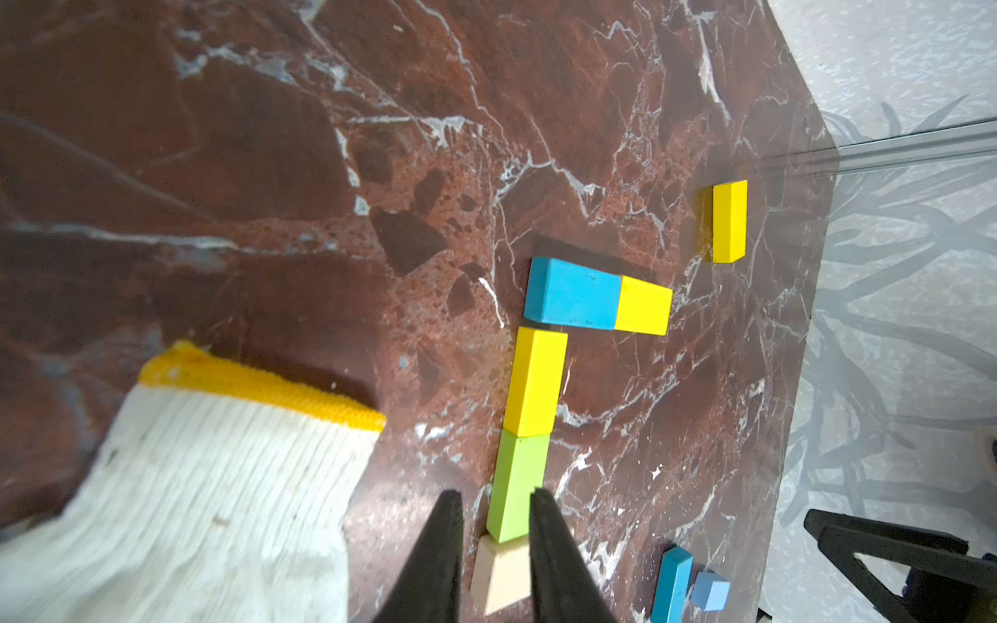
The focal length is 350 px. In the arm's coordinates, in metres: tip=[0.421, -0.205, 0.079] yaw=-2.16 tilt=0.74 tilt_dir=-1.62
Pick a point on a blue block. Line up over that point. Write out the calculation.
Blue block: pixel (573, 295)
Spot straight below the gripper: (401, 423)
Error right in the picture ≈ 0.086 m
Error up in the picture ≈ 0.048 m
Picture right, in the arm's axes = (cos(yaw), sin(yaw)) = (cos(-2.16), sin(-2.16)) = (-0.556, -0.831)
Picture up, in the arm's axes = (-sin(yaw), cos(yaw)) = (0.831, -0.556)
Move = error right × picture right + error up × picture up = 0.086 × (-0.556, -0.831) + 0.048 × (0.831, -0.556) = (-0.008, -0.098) m
Goal = tip + move = (0.421, -0.205) + (-0.008, -0.098) = (0.413, -0.303) m
Distance to move = √((-0.008)² + (-0.098)²) = 0.098 m
Lined up before the move (within 0.02 m)? 0.098 ≥ 0.02, so no
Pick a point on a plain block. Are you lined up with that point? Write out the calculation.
Plain block: pixel (521, 463)
Spot straight below the gripper: (401, 423)
Error right in the picture ≈ 0.055 m
Error up in the picture ≈ -0.030 m
Picture right, in the arm's axes = (cos(yaw), sin(yaw)) = (cos(-2.16), sin(-2.16)) = (-0.556, -0.831)
Picture up, in the arm's axes = (-sin(yaw), cos(yaw)) = (0.831, -0.556)
Move = error right × picture right + error up × picture up = 0.055 × (-0.556, -0.831) + (-0.030) × (0.831, -0.556) = (-0.056, -0.029) m
Goal = tip + move = (0.421, -0.205) + (-0.056, -0.029) = (0.365, -0.234) m
Distance to move = √((-0.056)² + (-0.029)²) = 0.063 m
Lined up (within 0.02 m)? 0.063 ≥ 0.02, so no
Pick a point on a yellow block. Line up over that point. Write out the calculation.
Yellow block: pixel (538, 362)
Spot straight below the gripper: (401, 423)
Error right in the picture ≈ 0.065 m
Error up in the picture ≈ 0.017 m
Picture right, in the arm's axes = (cos(yaw), sin(yaw)) = (cos(-2.16), sin(-2.16)) = (-0.556, -0.831)
Picture up, in the arm's axes = (-sin(yaw), cos(yaw)) = (0.831, -0.556)
Move = error right × picture right + error up × picture up = 0.065 × (-0.556, -0.831) + 0.017 × (0.831, -0.556) = (-0.022, -0.063) m
Goal = tip + move = (0.421, -0.205) + (-0.022, -0.063) = (0.399, -0.268) m
Distance to move = √((-0.022)² + (-0.063)²) = 0.067 m
Lined up before the move (within 0.02 m)? 0.067 ≥ 0.02, so no
